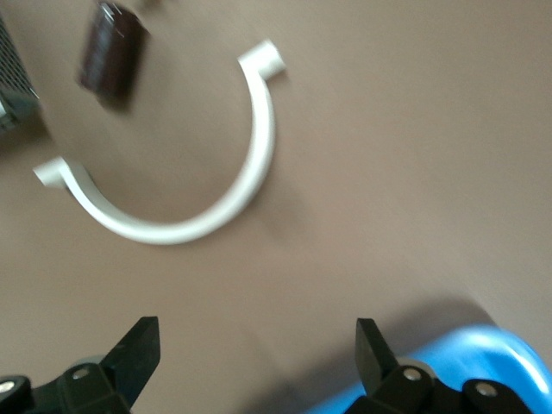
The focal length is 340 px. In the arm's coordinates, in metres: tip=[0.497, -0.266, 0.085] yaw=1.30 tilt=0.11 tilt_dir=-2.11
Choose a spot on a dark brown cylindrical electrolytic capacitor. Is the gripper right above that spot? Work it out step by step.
Dark brown cylindrical electrolytic capacitor: at (117, 34)
Going straight down, the gripper lands at: (277, 285)
Offset right in the image ≈ -0.108 m
Offset up in the image ≈ 0.185 m
Image right, in the arm's axes = (cos(yaw), sin(yaw)) = (cos(1.30), sin(1.30)) = (0.267, 0.964)
Image up, in the arm's axes = (-sin(yaw), cos(yaw)) = (-0.964, 0.267)
Move = offset right × image right + offset up × image up = -0.108 × (0.267, 0.964) + 0.185 × (-0.964, 0.267) = (-0.207, -0.055) m
Target = tip + move = (0.497, -0.266) + (-0.207, -0.055) = (0.290, -0.321) m
Length of the move = √((-0.207)² + (-0.055)²) = 0.214 m
Lined up (within 0.02 m)? 0.214 ≥ 0.02, so no
